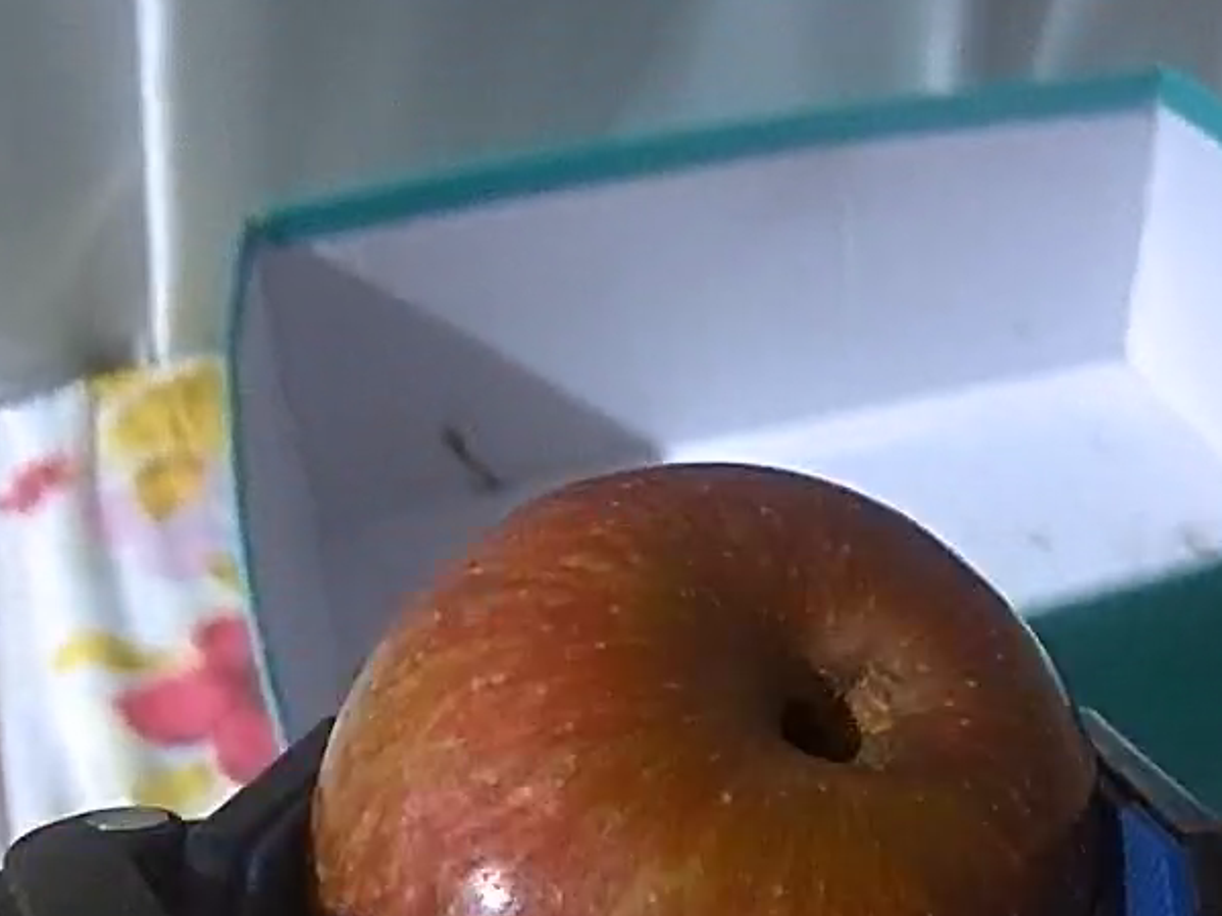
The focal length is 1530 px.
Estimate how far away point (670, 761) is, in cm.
9.7
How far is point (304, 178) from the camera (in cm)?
50.3
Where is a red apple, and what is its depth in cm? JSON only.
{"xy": [708, 823], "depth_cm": 9.5}
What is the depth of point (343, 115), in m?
0.497
